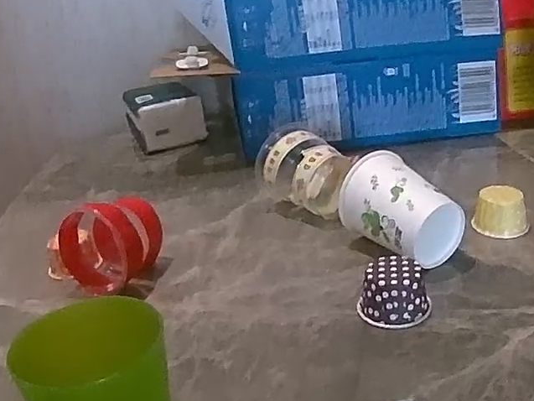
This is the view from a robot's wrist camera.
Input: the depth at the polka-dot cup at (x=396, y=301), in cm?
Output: 36.8 cm from the camera.
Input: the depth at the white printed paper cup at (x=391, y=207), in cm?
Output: 41.9 cm from the camera.
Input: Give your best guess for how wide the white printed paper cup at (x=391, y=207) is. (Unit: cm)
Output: Best guess: 5.7 cm.
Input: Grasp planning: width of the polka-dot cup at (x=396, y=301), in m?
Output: Best guess: 0.042 m.
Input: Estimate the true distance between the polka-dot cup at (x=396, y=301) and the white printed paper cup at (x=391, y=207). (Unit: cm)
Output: Roughly 8.1 cm in a straight line.
